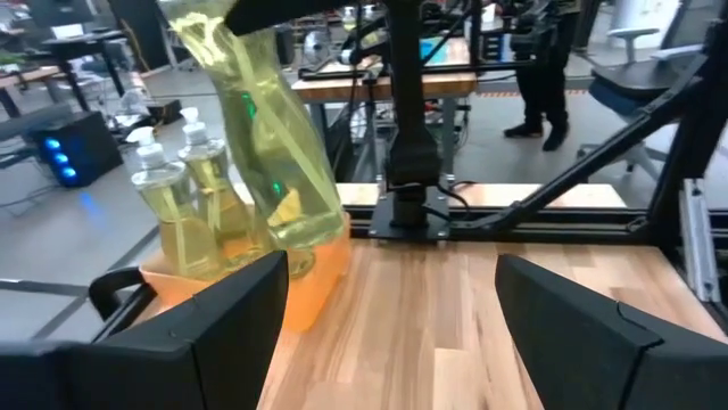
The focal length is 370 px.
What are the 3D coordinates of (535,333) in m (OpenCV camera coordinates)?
(0.040, 0.030, 0.087)

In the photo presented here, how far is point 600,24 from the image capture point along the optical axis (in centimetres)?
408.4

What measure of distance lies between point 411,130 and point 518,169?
2.209 metres

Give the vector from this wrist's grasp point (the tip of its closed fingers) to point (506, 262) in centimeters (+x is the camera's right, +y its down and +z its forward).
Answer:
(2.9, -0.4, -0.8)

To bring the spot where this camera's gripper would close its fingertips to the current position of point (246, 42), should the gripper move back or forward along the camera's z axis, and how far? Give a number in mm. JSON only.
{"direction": "forward", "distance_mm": 109}

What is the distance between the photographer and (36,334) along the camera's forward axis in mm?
1653

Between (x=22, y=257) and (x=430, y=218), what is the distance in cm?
270.1

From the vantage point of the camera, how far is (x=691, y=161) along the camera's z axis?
46.1cm

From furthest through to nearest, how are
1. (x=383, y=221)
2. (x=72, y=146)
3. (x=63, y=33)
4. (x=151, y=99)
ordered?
(x=151, y=99), (x=63, y=33), (x=72, y=146), (x=383, y=221)

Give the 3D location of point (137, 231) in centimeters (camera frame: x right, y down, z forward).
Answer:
(-145.3, 15.1, 231.7)

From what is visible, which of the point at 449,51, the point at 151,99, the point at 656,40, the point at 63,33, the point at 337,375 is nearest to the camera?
the point at 337,375

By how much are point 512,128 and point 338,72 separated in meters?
1.960

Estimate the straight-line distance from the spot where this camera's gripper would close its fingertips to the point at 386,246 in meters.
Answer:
0.490

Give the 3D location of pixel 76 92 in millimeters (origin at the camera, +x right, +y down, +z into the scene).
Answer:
(-2705, -1073, 3402)

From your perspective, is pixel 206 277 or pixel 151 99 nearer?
pixel 206 277

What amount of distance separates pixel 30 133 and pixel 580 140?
416.9cm

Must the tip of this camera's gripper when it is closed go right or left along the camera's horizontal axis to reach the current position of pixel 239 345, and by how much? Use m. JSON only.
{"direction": "left", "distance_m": 0.035}

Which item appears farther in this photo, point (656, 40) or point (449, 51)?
point (656, 40)

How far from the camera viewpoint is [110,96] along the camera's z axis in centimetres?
390.7

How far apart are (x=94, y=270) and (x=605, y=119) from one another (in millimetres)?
3832

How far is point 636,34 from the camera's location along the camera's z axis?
6.090 feet

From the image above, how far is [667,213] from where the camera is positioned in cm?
50.2

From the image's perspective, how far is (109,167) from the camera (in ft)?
10.422

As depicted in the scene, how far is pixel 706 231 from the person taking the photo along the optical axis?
462mm

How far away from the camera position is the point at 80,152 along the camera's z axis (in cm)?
293.2

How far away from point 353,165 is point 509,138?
4.470ft
